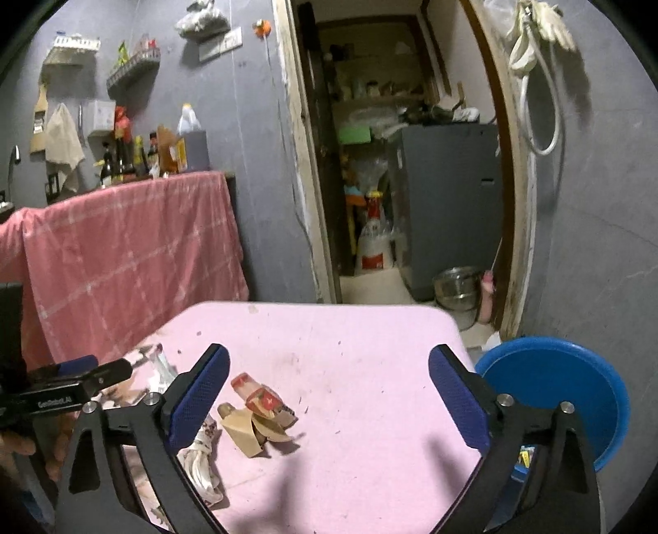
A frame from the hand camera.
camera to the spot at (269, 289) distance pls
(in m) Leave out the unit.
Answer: 0.850
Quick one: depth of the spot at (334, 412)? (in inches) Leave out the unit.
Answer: 7.5
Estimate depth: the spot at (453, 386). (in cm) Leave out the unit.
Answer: 7.9
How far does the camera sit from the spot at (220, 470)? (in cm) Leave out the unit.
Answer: 13.6
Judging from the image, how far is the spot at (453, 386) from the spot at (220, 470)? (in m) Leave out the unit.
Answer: 0.176
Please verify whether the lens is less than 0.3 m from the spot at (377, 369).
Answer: Yes.
